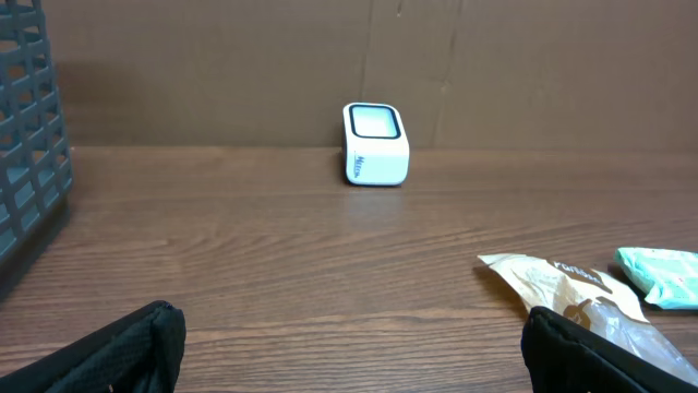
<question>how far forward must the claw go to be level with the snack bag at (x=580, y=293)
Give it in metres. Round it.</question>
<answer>around 0.16 m</answer>
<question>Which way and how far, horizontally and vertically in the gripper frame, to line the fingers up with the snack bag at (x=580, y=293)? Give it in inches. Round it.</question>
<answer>right 8 in; down 5 in</answer>
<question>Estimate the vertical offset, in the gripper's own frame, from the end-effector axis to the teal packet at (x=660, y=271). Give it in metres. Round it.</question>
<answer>down 0.15 m</answer>
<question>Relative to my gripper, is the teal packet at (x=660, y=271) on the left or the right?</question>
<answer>right</answer>
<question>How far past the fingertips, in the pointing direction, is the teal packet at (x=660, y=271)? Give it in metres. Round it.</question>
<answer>around 0.22 m</answer>
